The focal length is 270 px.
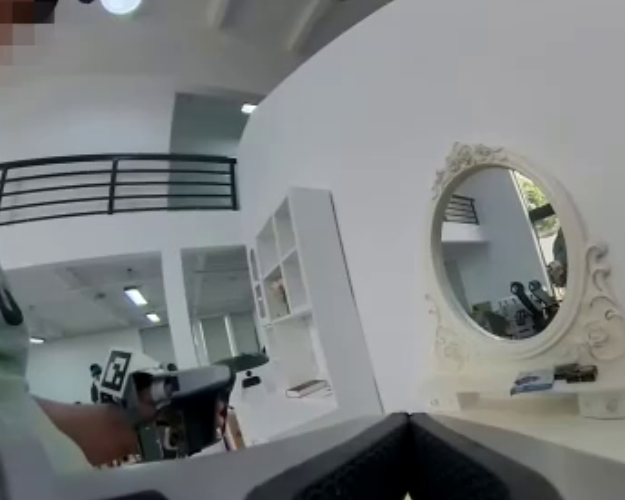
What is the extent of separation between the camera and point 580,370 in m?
0.418

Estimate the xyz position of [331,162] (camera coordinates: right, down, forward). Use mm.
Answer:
(96, -506, 1592)

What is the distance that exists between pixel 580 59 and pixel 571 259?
1.908 ft

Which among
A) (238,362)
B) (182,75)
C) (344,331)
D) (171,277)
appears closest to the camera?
(344,331)

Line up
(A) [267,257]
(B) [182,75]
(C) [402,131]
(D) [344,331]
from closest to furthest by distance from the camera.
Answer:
(C) [402,131] → (D) [344,331] → (A) [267,257] → (B) [182,75]

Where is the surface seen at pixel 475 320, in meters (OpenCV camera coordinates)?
(0.545, 0.241, 0.797)

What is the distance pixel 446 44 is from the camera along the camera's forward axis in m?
0.858

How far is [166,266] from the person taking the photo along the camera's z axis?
119.97 inches

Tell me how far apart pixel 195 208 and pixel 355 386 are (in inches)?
117.44

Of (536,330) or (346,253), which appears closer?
(536,330)

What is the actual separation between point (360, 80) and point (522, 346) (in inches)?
57.08

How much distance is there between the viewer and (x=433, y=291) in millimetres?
910

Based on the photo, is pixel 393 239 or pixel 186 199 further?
pixel 186 199

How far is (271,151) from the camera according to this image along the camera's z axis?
252.7cm

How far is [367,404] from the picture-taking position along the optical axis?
1.254m

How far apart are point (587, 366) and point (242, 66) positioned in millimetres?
5693

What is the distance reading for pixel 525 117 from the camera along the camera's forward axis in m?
0.602

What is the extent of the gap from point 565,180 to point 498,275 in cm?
35.8

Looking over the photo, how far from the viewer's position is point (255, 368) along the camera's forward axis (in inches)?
92.43

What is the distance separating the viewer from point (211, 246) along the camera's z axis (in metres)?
3.327

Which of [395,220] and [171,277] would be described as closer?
[395,220]

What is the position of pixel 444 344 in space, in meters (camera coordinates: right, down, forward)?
(0.466, 0.346, 0.873)

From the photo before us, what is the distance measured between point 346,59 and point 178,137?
352.9 centimetres
